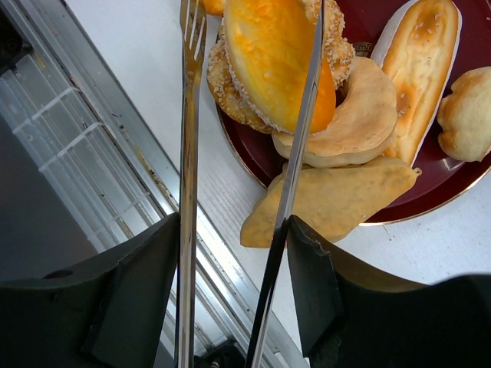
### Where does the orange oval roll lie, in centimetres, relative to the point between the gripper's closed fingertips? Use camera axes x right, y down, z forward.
2.6, -10.3, 4.3

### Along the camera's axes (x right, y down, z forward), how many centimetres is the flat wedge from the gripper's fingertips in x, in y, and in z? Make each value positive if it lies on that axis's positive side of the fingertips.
8.4, -0.4, 10.3

